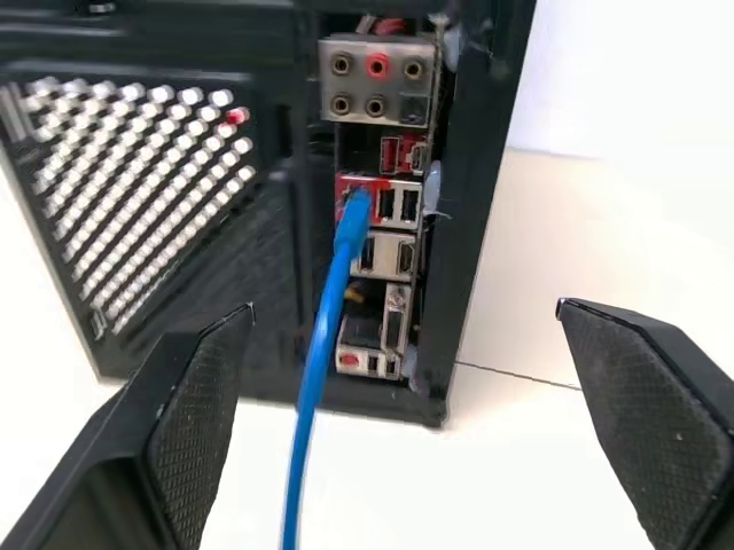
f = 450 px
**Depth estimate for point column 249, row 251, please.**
Approximately 196 mm

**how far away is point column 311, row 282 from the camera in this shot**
Approximately 203 mm

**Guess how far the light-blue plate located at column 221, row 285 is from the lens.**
There isn't a light-blue plate in this view.

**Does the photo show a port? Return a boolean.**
True

